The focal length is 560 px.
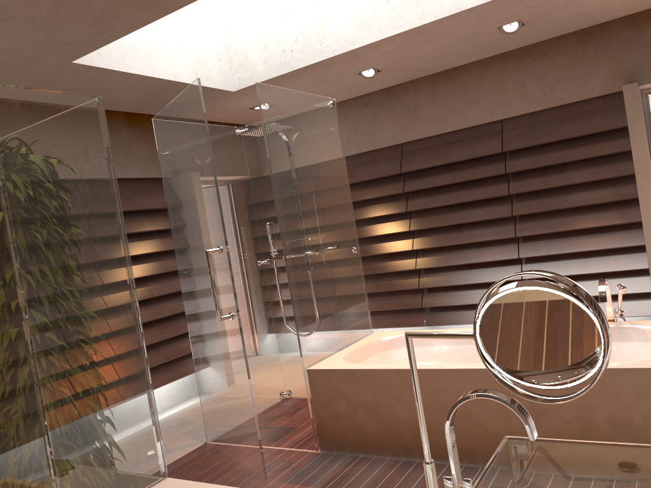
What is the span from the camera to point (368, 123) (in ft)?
18.6

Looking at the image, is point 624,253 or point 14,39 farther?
point 624,253

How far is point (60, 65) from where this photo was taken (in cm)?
333

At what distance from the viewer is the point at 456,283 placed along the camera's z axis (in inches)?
208

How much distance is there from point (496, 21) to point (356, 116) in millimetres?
2083

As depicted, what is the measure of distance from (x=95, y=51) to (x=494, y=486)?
337 cm

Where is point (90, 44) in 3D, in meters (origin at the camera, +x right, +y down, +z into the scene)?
(-1.28, -1.09, 3.08)

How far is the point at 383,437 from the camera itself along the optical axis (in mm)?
3088

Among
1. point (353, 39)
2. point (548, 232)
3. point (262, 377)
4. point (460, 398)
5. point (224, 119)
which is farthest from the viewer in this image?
point (224, 119)

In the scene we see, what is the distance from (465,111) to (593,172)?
1232 millimetres

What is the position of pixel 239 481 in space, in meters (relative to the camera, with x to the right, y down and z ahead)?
(-0.47, 1.31, 3.09)

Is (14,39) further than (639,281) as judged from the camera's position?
No

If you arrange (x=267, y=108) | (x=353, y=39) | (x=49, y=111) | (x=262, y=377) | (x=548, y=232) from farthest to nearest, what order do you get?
(x=548, y=232)
(x=262, y=377)
(x=353, y=39)
(x=267, y=108)
(x=49, y=111)

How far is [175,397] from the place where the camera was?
512cm

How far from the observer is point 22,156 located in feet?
4.91

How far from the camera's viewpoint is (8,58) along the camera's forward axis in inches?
122

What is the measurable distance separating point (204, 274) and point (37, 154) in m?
1.88

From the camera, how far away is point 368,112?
18.5 ft

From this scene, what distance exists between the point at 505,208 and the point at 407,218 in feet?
3.14

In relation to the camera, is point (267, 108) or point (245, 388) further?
point (267, 108)

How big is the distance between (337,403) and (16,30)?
8.41ft

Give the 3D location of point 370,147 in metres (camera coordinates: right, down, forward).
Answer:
(0.45, -0.98, 5.68)

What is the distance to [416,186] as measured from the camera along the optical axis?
213 inches
